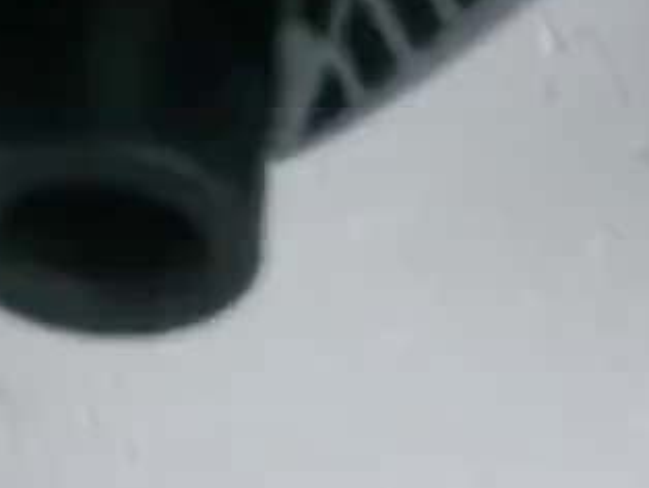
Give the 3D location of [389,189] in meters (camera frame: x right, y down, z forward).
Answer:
(0.018, -0.015, 0.265)

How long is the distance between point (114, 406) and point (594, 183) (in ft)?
0.49

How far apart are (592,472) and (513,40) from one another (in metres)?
0.13

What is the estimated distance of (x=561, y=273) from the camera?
272 millimetres

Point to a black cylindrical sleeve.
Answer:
(106, 205)

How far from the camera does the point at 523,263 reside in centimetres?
27.1

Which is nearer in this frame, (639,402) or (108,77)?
(108,77)

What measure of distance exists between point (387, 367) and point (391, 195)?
4.9cm

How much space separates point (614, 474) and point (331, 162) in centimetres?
12.6

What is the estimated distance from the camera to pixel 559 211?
27.1cm

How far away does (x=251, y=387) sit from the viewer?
10.41 inches

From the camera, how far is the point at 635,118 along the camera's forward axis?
271 mm

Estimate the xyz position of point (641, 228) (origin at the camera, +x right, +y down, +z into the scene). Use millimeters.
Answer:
(92, -4, 273)

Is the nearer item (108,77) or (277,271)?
(108,77)

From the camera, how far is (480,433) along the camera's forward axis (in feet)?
0.90

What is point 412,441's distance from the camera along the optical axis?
27.1 cm

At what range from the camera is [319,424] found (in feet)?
0.88
